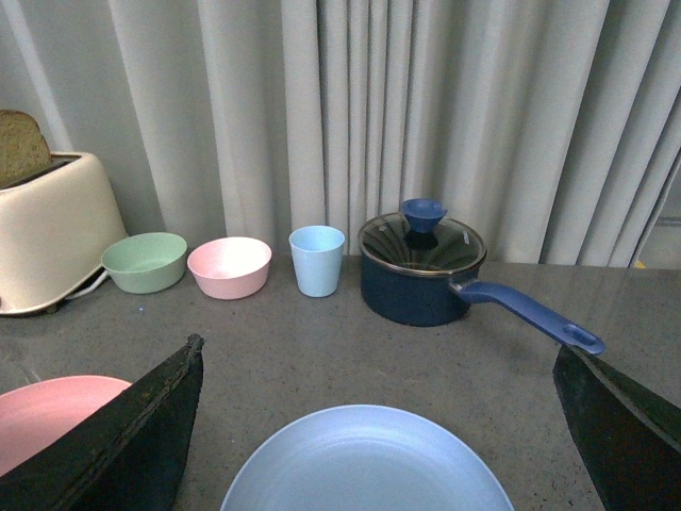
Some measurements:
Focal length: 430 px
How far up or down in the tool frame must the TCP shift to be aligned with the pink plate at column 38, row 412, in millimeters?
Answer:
In the end effector's frame, the vertical correction needed to align with the pink plate at column 38, row 412 is 254 millimeters down.
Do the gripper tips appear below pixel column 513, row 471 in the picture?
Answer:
No.
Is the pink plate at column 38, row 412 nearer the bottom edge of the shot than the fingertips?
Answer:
Yes.
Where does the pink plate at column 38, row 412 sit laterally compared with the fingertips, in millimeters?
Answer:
Seen from the wrist camera, the pink plate at column 38, row 412 is offset from the fingertips by 295 millimeters to the left.
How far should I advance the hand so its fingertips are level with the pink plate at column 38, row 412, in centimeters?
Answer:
The forward offset of the pink plate at column 38, row 412 from the gripper's fingertips along the approach axis is 19.5 centimeters.
